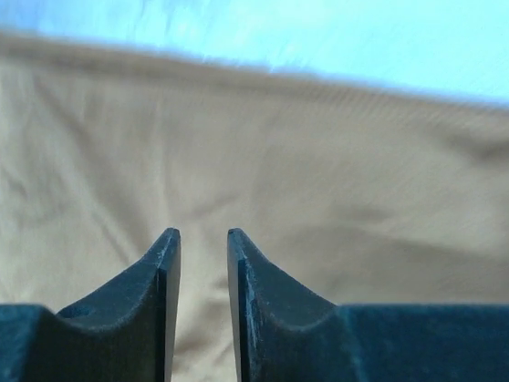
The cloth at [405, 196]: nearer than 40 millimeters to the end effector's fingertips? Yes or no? No.
